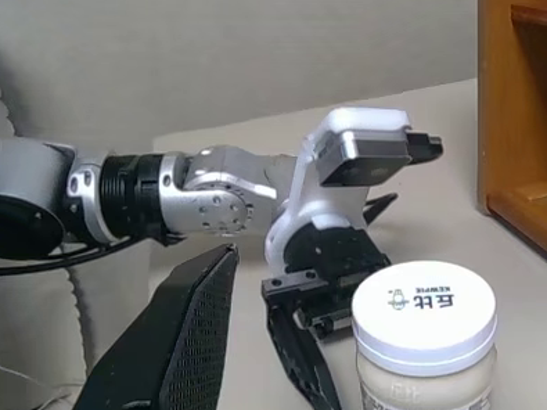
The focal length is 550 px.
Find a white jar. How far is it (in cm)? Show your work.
Position in the image: (424, 315)
Opposite edges: (360, 380), (492, 380)
Size in pixels = 492 - 360 = 132 px
Physical size ~ 5.4 cm
Depth = focal length * physical size / size in pixels = 550 * 5.4 / 132 = 22.5 cm
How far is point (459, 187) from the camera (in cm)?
51.5
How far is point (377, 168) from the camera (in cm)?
26.6
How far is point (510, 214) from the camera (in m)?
0.43
